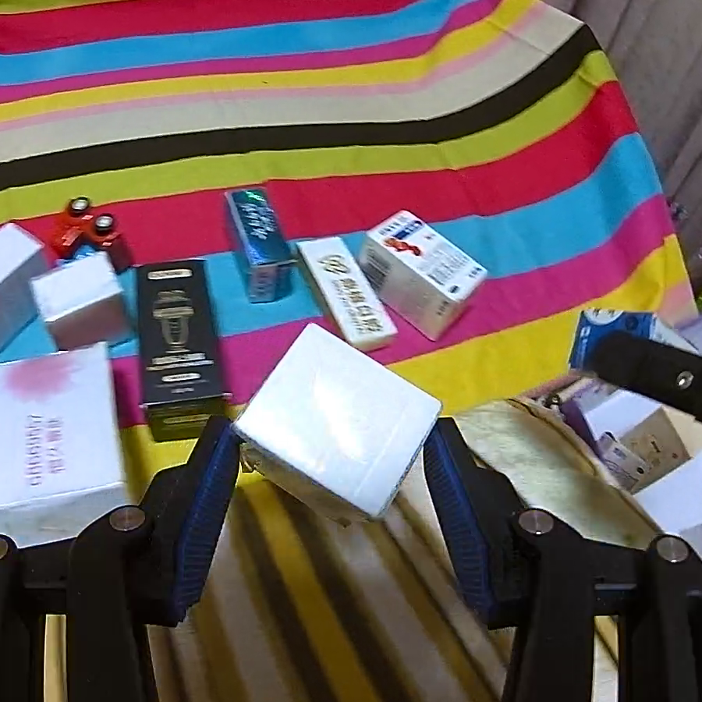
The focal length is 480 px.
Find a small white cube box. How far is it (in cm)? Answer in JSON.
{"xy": [335, 428], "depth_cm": 10.7}
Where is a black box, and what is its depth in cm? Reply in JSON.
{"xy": [179, 347], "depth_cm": 20.8}
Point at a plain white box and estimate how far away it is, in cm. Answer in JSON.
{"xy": [44, 470], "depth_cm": 14.0}
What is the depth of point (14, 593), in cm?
5.6
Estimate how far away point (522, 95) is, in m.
0.462
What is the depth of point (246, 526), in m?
0.163
